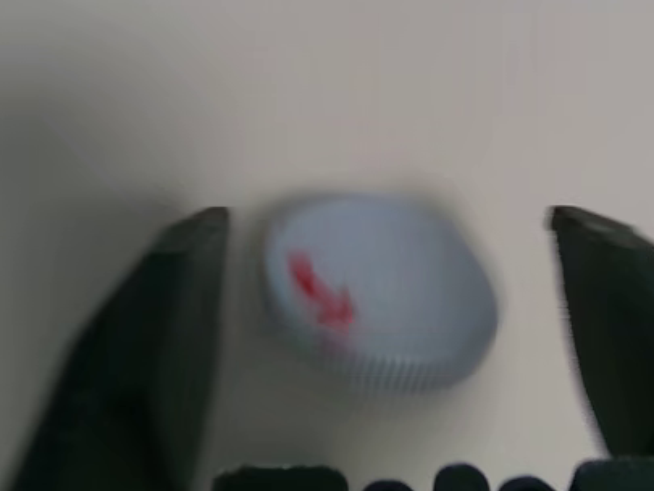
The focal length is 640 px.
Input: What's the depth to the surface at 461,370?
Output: Looks like 15.2 cm.
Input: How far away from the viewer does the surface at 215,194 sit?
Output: The camera is 16.8 cm from the surface at 215,194.
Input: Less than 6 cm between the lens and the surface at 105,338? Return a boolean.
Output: False
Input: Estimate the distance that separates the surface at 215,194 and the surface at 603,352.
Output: Somewhere around 10.4 cm.
